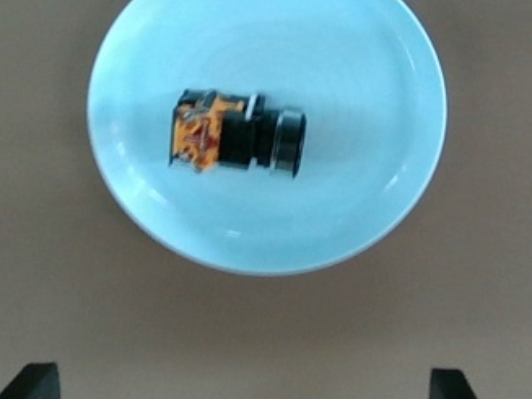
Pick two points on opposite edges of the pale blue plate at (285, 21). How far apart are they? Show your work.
True size ~ 18.2 cm
Opposite edges: (88, 109), (444, 109)
Size in pixels = 444 - 88 = 356 px
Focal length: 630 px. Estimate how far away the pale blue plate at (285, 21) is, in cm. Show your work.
Depth = focal length * true size / size in pixels = 630 * 18.2 / 356 = 32.2 cm
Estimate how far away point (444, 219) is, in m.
0.373
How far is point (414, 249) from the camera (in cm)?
38.1
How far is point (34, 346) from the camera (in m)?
0.407
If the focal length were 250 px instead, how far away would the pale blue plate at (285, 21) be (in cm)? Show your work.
Depth = focal length * true size / size in pixels = 250 * 18.2 / 356 = 12.8 cm
